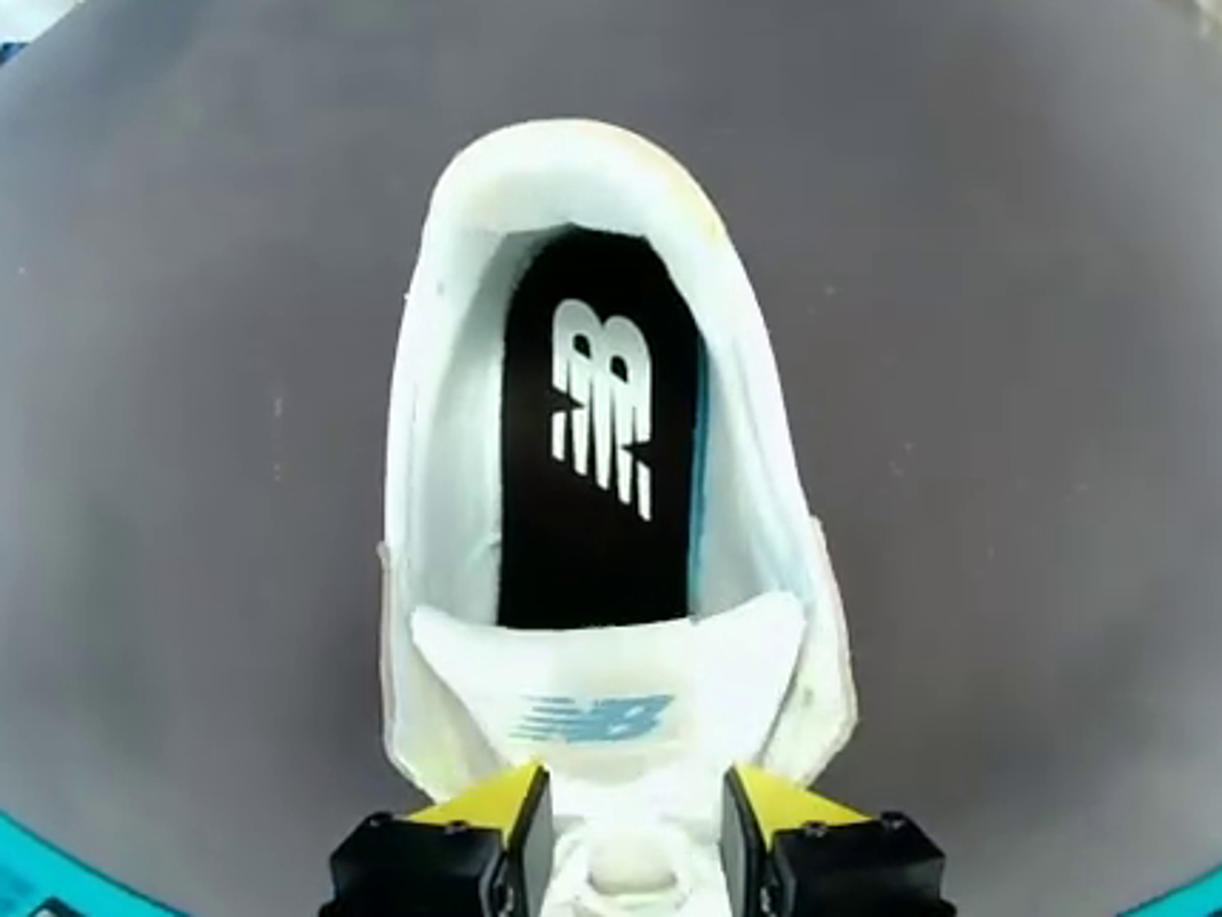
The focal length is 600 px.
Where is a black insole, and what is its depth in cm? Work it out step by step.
Location: (602, 340)
Edge pixels: (501, 429), (698, 432)
Apparent size = sqrt((698 - 501)**2 + (432 - 429)**2) = 197 px
Actual size ~ 5.5 cm
Distance from the camera = focal length * actual size / apparent size = 600 * 5.5 / 197 = 16.8 cm
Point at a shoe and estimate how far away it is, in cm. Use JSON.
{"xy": [582, 539], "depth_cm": 17.1}
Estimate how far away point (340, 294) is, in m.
0.195
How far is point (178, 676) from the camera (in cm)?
21.7
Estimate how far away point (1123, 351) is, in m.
0.199
